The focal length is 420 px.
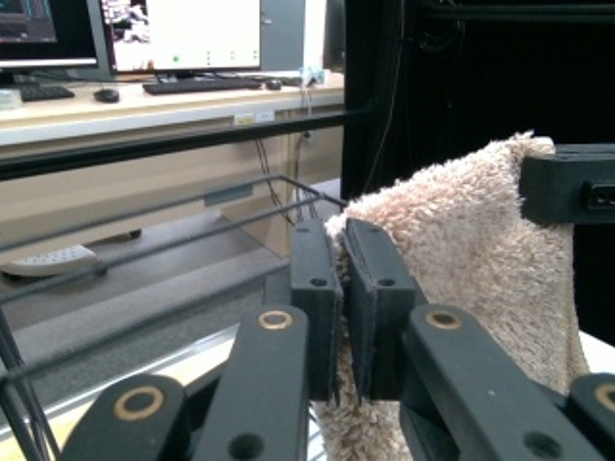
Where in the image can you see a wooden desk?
(75, 116)

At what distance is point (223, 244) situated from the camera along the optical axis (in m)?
1.98

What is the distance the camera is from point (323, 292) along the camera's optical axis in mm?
79

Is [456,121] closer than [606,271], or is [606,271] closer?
[606,271]

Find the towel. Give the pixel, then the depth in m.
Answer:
(469,250), 0.158 m

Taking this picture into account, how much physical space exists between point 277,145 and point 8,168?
38.01 inches

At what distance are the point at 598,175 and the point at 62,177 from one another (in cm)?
135.8

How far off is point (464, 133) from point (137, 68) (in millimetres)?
1204

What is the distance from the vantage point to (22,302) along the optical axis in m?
1.53

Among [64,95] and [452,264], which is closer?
[452,264]

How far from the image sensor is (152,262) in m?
1.82

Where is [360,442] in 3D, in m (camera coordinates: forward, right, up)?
(0.096, 0.012, -0.049)

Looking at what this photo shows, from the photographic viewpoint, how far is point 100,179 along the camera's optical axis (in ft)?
4.21

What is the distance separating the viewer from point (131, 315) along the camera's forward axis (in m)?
1.49

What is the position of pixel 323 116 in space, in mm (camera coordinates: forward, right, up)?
(1322, 51, 361)

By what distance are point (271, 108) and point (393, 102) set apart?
0.43 m

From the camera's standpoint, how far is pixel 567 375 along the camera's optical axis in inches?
7.00

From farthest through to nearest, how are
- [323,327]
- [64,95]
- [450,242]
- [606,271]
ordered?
[64,95], [606,271], [450,242], [323,327]

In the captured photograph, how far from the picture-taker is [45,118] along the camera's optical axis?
110.7 centimetres
